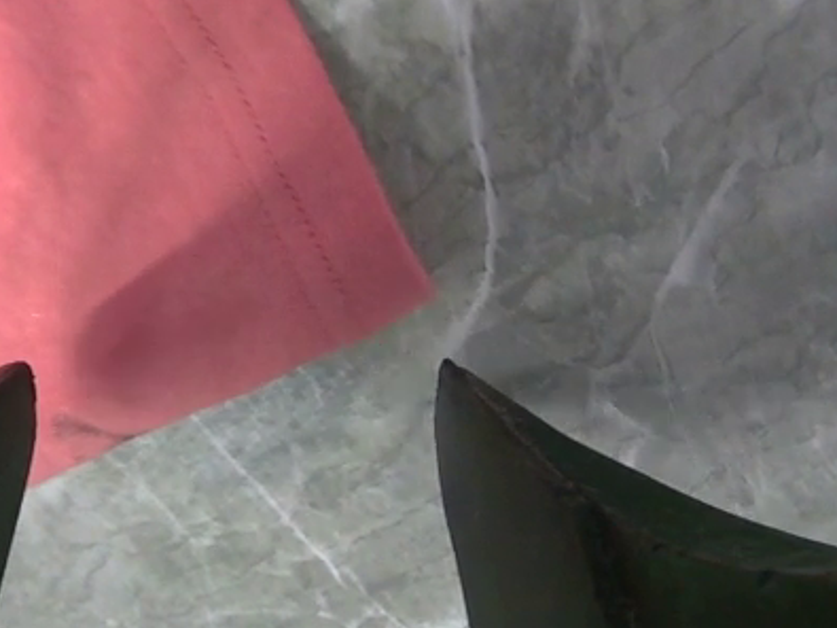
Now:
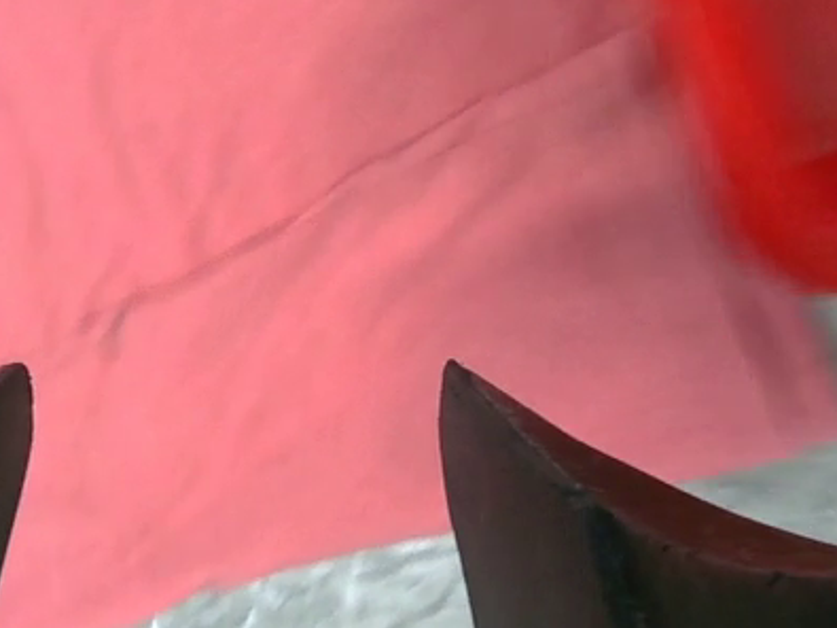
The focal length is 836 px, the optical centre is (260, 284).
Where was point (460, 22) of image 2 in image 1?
out of view
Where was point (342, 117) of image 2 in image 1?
out of view
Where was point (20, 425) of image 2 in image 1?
on the gripper
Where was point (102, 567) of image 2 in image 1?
out of view
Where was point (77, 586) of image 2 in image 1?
out of view
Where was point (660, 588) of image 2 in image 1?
on the gripper
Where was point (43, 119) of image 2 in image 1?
out of view
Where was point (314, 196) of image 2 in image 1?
out of view
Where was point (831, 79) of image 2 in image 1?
out of view
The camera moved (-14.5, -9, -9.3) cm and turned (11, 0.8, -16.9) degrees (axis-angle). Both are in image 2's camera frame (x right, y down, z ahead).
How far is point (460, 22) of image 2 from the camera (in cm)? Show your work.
Match in image 1: out of view, so can't triangulate
Estimated depth ≈ 23.8 cm
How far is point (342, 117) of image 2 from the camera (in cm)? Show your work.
Match in image 1: out of view, so can't triangulate
Estimated depth ≈ 25.3 cm
